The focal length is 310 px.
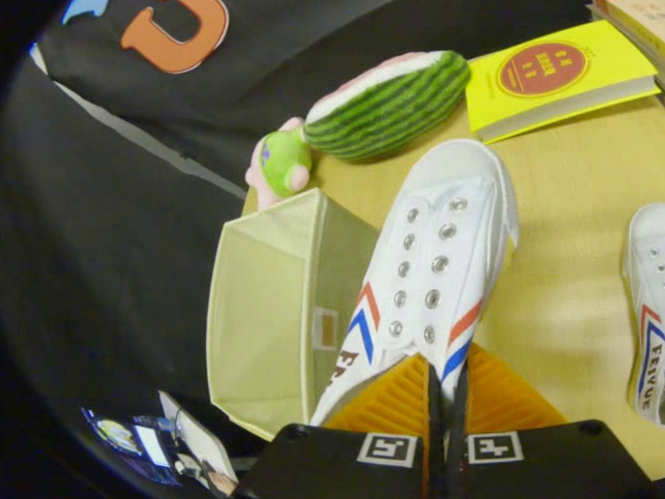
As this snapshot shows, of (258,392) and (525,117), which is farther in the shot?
(258,392)

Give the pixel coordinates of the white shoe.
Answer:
(437, 258)

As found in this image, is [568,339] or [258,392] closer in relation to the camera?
[568,339]

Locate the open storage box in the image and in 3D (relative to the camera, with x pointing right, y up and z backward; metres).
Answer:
[272, 307], at (-0.087, -0.089, -0.417)

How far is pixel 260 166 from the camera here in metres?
0.56

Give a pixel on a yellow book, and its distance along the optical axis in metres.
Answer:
[552,74], 0.254 metres

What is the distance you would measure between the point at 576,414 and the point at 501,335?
131 millimetres

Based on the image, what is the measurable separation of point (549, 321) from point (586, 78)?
329 millimetres

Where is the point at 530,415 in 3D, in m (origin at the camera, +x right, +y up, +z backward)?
(0.055, -0.064, -0.071)

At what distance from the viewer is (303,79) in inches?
25.15

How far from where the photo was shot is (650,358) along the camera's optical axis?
135 mm

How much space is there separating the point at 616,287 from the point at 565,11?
61.4 cm

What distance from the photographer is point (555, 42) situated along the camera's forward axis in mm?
255

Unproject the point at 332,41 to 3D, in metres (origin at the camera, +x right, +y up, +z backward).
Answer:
(-0.047, 0.489, -0.520)

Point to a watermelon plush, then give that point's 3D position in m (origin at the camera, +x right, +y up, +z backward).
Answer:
(388, 103), at (0.062, 0.224, -0.374)

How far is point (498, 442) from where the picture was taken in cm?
5.8

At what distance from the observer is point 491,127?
1.071 ft

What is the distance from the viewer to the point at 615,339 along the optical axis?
18.8 cm

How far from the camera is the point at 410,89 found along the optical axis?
356mm

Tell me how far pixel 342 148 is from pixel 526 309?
363 millimetres

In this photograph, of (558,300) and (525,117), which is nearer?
(558,300)
